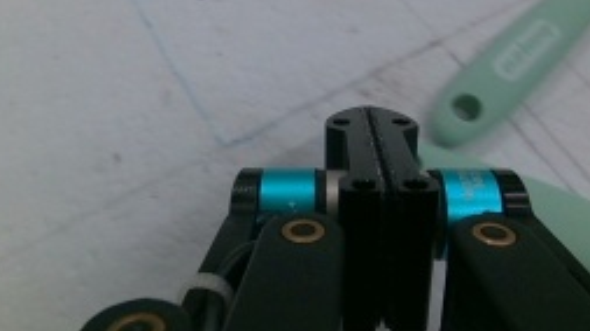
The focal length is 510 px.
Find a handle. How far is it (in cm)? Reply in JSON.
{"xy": [497, 80], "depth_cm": 12.3}
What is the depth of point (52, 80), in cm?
12.3
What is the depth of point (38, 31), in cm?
12.9
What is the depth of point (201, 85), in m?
0.125
